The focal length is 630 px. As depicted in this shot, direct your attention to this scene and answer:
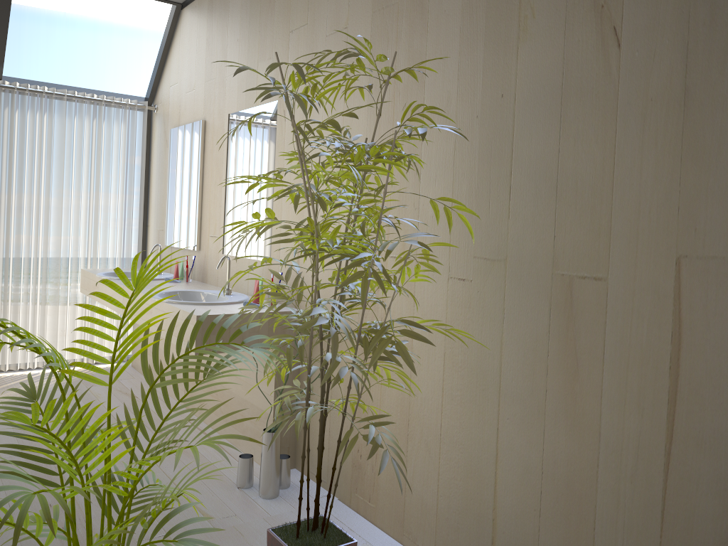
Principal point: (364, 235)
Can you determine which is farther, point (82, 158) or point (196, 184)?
point (82, 158)

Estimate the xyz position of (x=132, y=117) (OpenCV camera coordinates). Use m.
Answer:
(-1.83, -0.93, 4.98)

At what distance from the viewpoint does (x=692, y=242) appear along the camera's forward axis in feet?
5.02

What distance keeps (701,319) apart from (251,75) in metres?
2.79

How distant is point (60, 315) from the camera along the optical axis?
474cm

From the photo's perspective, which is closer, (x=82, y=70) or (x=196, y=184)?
(x=196, y=184)

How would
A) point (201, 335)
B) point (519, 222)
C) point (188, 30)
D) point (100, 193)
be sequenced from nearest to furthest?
point (519, 222) → point (201, 335) → point (188, 30) → point (100, 193)

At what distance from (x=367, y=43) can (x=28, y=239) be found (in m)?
3.83

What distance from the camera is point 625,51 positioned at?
1.69 meters

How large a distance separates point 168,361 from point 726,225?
1.37m

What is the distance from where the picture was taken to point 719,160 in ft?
4.86

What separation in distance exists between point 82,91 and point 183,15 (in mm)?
1028

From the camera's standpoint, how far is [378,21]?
2.61 m

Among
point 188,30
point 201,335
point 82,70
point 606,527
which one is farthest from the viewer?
point 82,70

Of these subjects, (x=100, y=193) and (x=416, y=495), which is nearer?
(x=416, y=495)

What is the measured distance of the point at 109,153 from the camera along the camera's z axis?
4866mm

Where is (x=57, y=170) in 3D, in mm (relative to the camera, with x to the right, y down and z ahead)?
(-2286, -479, 4689)

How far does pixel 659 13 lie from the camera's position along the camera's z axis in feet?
5.30

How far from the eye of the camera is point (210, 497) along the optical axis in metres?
2.72

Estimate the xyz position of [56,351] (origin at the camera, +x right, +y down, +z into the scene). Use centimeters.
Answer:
(-70, 26, 143)

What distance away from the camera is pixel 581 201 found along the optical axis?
1.79 metres

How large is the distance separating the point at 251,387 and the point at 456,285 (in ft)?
4.82

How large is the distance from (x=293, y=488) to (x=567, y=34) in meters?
2.20
